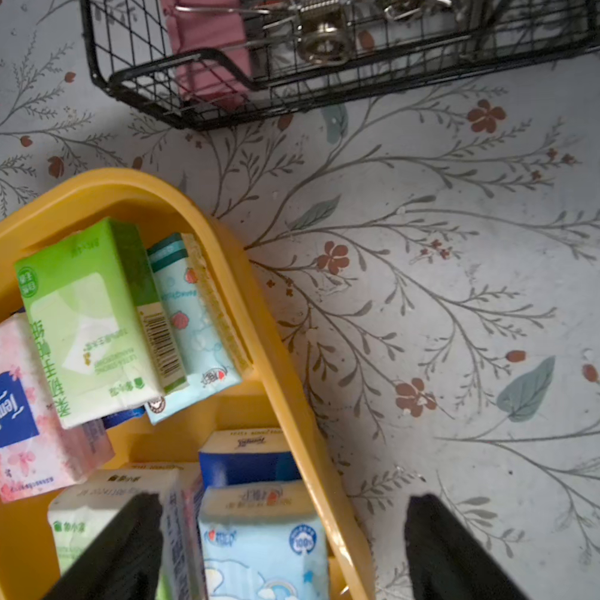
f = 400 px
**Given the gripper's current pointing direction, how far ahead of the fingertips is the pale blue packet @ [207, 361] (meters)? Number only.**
0.10

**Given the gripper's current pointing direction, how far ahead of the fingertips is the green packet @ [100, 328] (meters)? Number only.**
0.08

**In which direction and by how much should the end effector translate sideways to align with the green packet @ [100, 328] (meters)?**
left 0.08

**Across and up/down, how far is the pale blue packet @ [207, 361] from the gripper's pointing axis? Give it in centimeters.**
left 4, down 3

